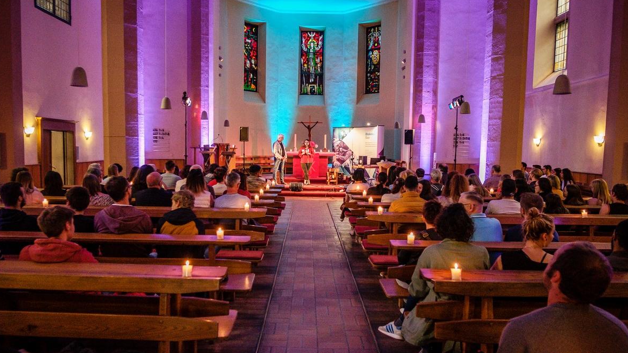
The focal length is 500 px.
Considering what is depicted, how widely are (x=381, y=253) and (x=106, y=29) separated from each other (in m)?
7.44

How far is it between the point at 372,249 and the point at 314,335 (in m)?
2.16

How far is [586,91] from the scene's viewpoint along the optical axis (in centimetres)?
1161

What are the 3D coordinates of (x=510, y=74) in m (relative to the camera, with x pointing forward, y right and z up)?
(9.44, 3.62, 1.89)

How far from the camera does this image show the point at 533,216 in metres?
3.24

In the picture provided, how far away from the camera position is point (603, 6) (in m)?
10.9

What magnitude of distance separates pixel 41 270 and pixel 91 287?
0.34 meters

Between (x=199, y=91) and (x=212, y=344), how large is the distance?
46.6 feet

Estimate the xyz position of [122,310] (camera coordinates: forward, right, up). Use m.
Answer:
(2.68, -1.04, -0.73)

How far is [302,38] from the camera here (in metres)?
23.4

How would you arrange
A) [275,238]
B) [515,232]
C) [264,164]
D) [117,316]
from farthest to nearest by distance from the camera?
1. [264,164]
2. [275,238]
3. [515,232]
4. [117,316]

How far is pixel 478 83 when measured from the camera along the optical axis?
17715mm

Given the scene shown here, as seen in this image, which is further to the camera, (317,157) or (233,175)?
(317,157)

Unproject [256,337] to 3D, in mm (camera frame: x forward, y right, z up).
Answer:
(3973, -461, -1290)

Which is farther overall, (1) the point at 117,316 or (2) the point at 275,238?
(2) the point at 275,238

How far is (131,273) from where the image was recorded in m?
2.55

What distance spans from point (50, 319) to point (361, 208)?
18.6 ft

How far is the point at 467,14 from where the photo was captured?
57.7 ft

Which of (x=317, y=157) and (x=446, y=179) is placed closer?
(x=446, y=179)

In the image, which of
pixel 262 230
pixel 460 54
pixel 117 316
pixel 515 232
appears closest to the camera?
pixel 117 316

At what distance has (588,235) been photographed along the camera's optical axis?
589 cm

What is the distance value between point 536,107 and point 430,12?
500 cm

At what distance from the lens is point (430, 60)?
56.1ft
